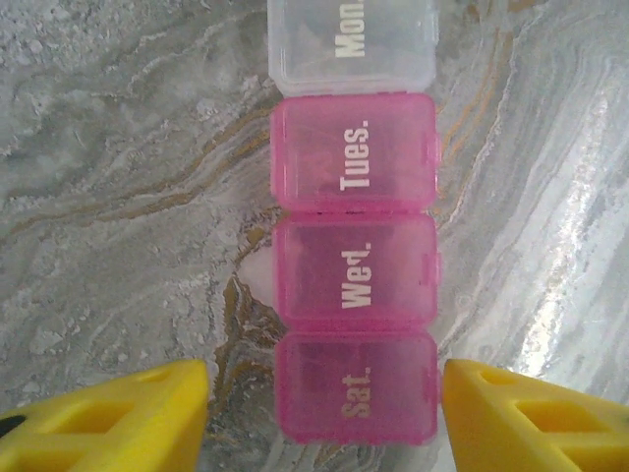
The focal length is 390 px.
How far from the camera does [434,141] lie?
3.61 inches

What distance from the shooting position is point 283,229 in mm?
94

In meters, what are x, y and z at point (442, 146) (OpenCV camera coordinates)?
(0.037, -0.027, 0.114)

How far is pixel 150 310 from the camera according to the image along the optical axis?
11.9cm

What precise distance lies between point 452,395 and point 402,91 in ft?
0.234

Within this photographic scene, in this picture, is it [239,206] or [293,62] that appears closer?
[293,62]

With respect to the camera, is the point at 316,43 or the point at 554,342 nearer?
the point at 316,43

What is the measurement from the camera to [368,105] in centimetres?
9.2

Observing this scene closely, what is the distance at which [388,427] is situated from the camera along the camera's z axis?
9.0 centimetres

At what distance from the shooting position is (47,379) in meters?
0.121

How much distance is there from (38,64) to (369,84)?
105 millimetres

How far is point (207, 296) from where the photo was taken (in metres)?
0.118

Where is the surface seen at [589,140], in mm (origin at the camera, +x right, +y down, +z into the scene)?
(79, -28, 112)

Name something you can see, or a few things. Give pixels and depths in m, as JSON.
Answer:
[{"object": "container", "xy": [354, 275], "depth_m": 0.092}]

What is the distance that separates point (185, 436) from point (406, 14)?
0.352ft

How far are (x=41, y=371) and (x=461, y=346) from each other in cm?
13.1

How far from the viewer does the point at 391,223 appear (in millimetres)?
92
